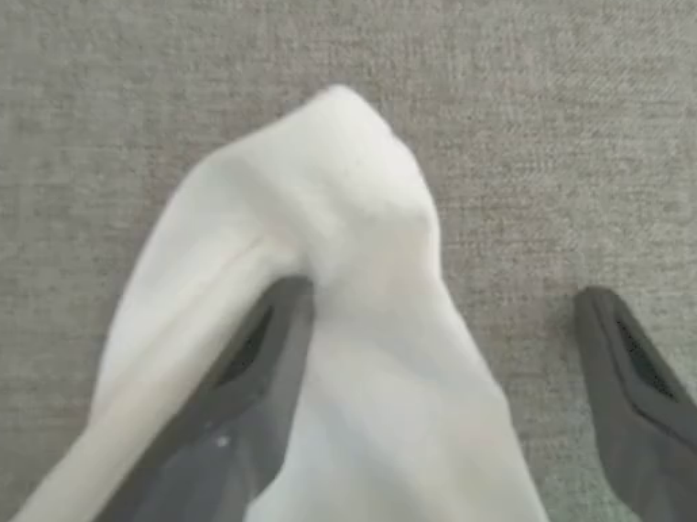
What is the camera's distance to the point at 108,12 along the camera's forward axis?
4.56 inches

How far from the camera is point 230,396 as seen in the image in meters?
0.084

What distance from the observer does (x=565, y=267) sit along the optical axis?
114 mm

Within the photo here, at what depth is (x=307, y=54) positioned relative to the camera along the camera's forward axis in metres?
0.117

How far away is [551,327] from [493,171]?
0.096ft

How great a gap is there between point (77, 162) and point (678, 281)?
0.344 ft

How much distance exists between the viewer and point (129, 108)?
113mm

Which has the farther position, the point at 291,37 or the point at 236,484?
the point at 291,37

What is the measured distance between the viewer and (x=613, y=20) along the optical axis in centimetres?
12.2

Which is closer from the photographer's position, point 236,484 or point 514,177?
point 236,484

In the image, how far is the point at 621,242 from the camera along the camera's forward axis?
0.115m

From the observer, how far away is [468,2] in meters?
0.121

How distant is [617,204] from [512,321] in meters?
0.029

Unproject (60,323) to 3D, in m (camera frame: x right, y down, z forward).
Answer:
(-0.044, 0.010, 0.107)

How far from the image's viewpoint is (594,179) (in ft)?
0.383

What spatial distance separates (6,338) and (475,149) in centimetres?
8.2

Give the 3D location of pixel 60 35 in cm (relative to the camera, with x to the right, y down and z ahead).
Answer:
(-4.8, -3.8, 11.5)

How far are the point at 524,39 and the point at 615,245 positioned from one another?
1.64 inches

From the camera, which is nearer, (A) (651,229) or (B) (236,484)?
(B) (236,484)

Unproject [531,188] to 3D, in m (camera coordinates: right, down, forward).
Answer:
(0.033, -0.013, 0.116)
